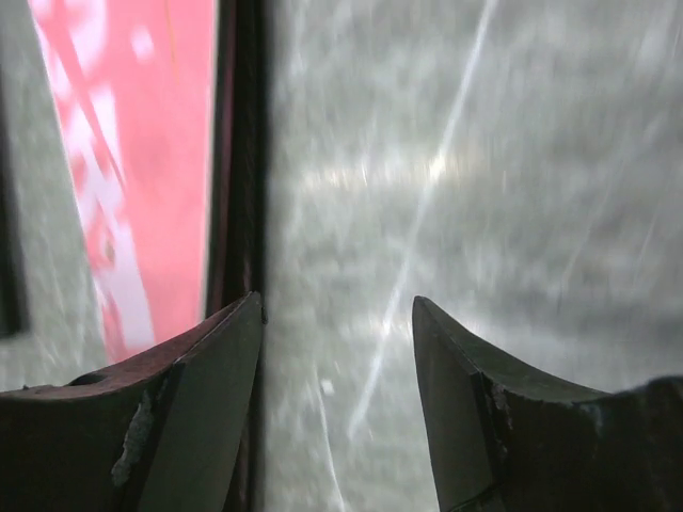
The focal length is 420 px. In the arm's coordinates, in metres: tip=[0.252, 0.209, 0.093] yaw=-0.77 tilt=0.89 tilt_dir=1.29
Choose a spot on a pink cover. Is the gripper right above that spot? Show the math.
Pink cover: pixel (129, 61)
Where the gripper would land: (421, 273)
Error right in the picture ≈ -0.182 m
Error up in the picture ≈ 0.126 m
Picture right, in the arm's axes = (cos(yaw), sin(yaw)) = (cos(-0.77), sin(-0.77)) = (0.718, -0.696)
Picture up, in the arm's axes = (-sin(yaw), cos(yaw)) = (0.696, 0.718)
Move = error right * picture right + error up * picture up = -0.182 * (0.718, -0.696) + 0.126 * (0.696, 0.718) = (-0.043, 0.217) m
New position = tip + move = (0.252, 0.209) + (-0.043, 0.217) = (0.209, 0.426) m
Distance to move = sqrt((-0.043)^2 + 0.217^2) = 0.221 m
Lined up (within 0.02 m)? 0.221 >= 0.02, so no
